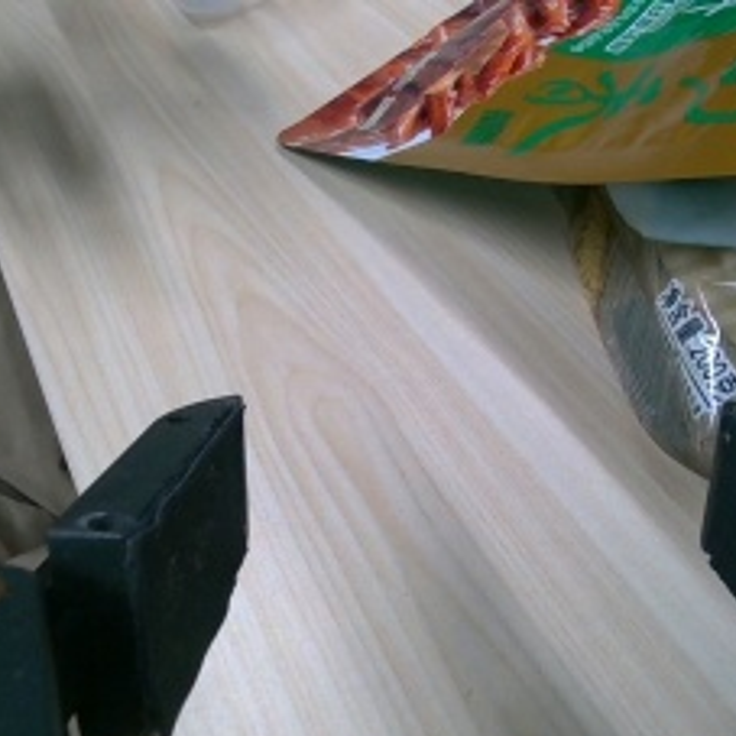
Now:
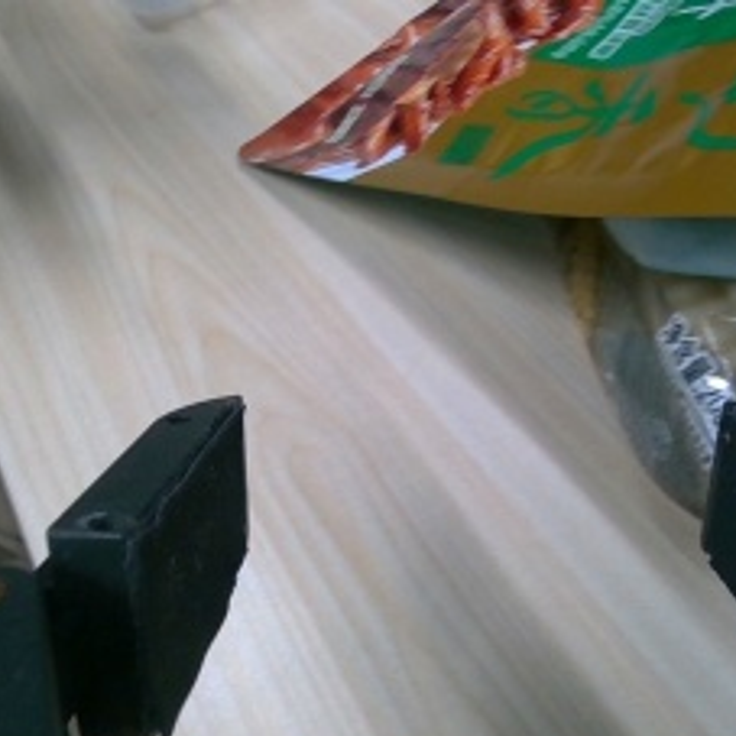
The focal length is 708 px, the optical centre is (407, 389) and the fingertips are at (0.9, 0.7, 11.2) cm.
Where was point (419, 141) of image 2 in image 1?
[445, 125]
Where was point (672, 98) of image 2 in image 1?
[675, 83]
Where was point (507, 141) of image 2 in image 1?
[525, 123]
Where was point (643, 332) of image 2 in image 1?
[644, 299]
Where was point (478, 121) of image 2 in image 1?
[499, 107]
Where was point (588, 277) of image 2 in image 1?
[596, 252]
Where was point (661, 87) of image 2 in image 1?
[666, 75]
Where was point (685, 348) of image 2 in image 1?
[680, 310]
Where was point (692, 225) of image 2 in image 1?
[690, 197]
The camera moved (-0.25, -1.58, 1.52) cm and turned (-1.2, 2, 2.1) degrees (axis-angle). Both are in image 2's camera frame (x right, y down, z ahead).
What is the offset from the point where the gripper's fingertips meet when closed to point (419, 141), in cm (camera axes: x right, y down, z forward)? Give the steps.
Match in image 1: (445, 125)
Lens distortion: small
With the camera's turn undone = (445, 125) rotated by (1.2, -2, -2.1) degrees = (410, 107)
Disparity in y = 107 - 141 = -34 px
Pixels from centre = 107 - 389 = -282 px
Depth = (focal length * move down - pixels from centre * move ahead) / disparity = (708 * (-1.58) - (-282) * 1.52) / (-34) = (-1118.64 - (-428.64)) / (-34) = -690 / (-34) = 20.3 cm
Right of the camera = (x - centre x) * depth / focal length = (419 - 407) * 20.3 / 708 = 0.3 cm
Down from the camera = (y - centre y) * depth / focal length = (141 - 389) * 20.3 / 708 = -7.1 cm
From the fingertips = (right, down, depth) - fingertips = (0.3, -7.1, 20.3) - (0.9, 0.7, 11.2) = (-0.6, -7.8, 9.1) cm
Would the fingertips close on that exact spot? no
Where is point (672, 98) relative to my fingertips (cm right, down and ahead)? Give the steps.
Match in image 1: (675, 83)
Lens distortion: small
With the camera's turn undone = (675, 83) rotated by (1.2, -2, -2.1) degrees = (638, 60)
Disparity in y = 60 - 98 = -38 px
Pixels from centre = 60 - 389 = -329 px
Depth = (focal length * move down - pixels from centre * move ahead) / disparity = (708 * (-1.58) - (-329) * 1.52) / (-38) = (-1118.64 - (-500.08)) / (-38) = -618.56 / (-38) = 16.3 cm
Right of the camera = (x - centre x) * depth / focal length = (672 - 407) * 16.3 / 708 = 6.1 cm
Down from the camera = (y - centre y) * depth / focal length = (98 - 389) * 16.3 / 708 = -6.7 cm
From the fingertips = (right, down, depth) - fingertips = (6.1, -6.7, 16.3) - (0.9, 0.7, 11.2) = (5.2, -7.4, 5.1) cm
Would the fingertips close on that exact spot? no
